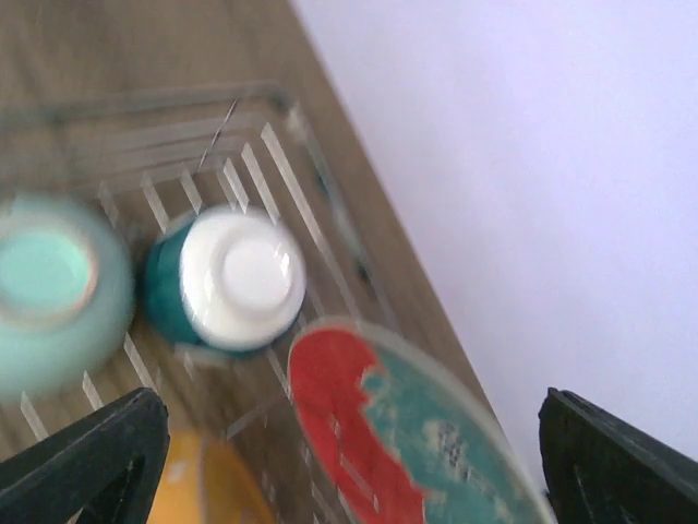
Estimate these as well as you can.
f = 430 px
Q1. Quick one: depth of the spot at x=273, y=16 in inches?
A1. approx. 17.9 inches

Q2. Quick one: depth of the spot at x=201, y=202 in inches?
A2. approx. 14.0 inches

Q3. Quick one: depth of the spot at x=169, y=354 in inches?
A3. approx. 12.4 inches

